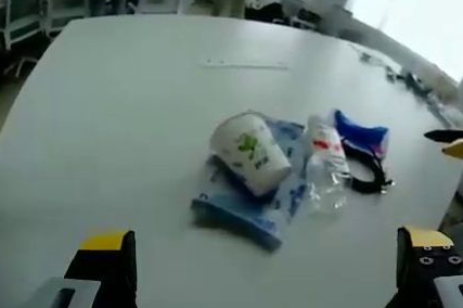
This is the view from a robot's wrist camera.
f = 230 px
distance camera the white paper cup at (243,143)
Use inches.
approximately 9.7 in
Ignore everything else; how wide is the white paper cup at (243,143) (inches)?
approximately 2.3 in
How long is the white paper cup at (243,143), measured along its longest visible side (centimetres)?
approximately 9.2 cm
